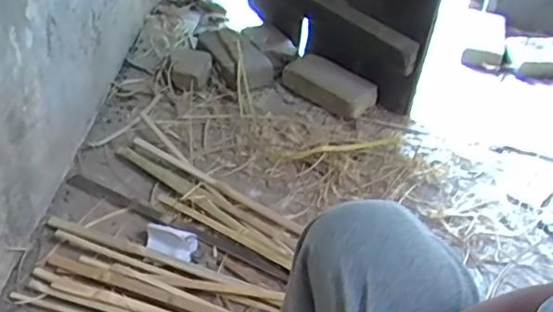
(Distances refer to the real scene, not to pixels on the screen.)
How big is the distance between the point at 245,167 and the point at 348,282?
736 mm

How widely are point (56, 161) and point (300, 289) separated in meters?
0.76

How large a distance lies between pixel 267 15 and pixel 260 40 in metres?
0.10

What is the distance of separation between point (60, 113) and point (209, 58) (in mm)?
394

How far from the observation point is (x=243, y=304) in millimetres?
942

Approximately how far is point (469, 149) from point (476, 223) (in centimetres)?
20.7

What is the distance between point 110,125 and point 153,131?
109 mm

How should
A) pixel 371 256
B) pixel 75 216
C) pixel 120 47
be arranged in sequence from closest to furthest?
pixel 371 256, pixel 75 216, pixel 120 47

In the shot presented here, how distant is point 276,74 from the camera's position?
54.32 inches

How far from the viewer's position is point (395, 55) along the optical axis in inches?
52.94

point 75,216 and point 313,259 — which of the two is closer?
point 313,259

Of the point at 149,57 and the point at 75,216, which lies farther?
the point at 149,57

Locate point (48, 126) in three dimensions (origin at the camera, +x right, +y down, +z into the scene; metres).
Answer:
(-0.408, -0.052, 1.053)

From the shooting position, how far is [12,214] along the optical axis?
949 millimetres

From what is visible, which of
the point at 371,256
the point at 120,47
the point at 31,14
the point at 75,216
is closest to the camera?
the point at 371,256

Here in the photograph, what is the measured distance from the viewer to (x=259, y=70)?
54.37 inches

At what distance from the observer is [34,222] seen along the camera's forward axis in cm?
102.7

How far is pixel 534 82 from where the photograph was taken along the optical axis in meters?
1.46

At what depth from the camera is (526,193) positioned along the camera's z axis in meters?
1.17

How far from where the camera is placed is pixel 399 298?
1.496ft

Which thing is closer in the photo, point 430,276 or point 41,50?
point 430,276

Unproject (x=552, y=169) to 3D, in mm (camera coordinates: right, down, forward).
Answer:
(577, 28, 1229)

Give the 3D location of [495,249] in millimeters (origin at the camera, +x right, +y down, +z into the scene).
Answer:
(399, 170, 1070)
